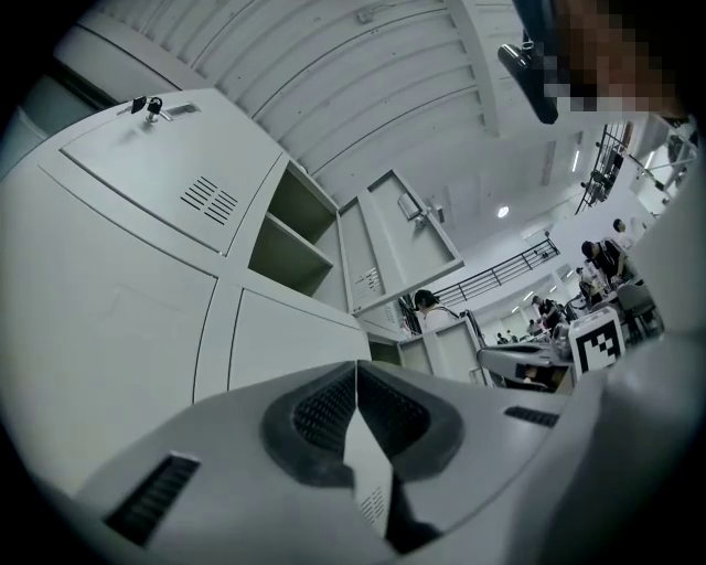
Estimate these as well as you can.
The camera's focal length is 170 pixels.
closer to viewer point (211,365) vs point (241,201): Point (211,365).
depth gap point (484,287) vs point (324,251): 5.0 metres.
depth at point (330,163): 1.3 metres.
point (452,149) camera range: 1.3 metres.
